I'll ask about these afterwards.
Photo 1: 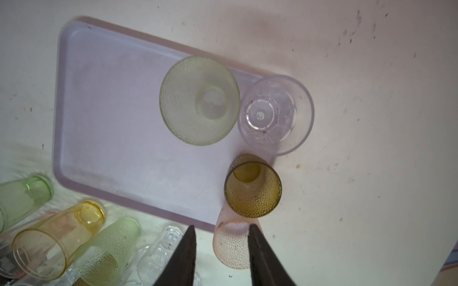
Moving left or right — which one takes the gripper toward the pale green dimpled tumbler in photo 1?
left
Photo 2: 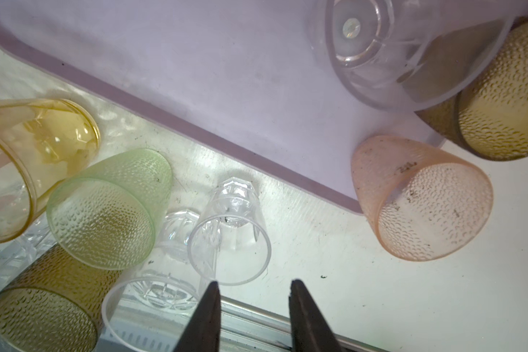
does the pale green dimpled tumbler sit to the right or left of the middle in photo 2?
left
